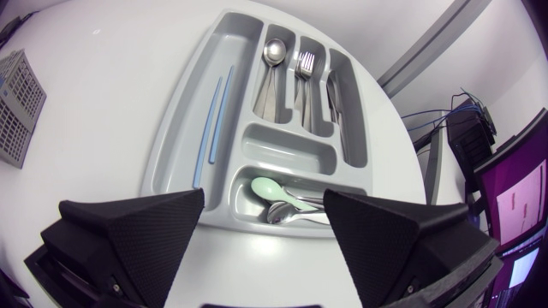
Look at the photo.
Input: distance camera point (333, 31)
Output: Its depth is about 572 mm.
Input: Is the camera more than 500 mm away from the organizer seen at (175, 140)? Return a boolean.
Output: false
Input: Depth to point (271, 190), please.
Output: Maybe 217 mm.
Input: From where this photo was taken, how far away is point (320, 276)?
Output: Somewhere near 207 mm.
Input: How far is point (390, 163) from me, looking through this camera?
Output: 347 mm, roughly.
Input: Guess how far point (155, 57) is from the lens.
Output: Maybe 271 mm.
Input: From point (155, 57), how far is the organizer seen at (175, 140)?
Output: Roughly 173 mm.
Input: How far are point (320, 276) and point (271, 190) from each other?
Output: They're about 141 mm apart.
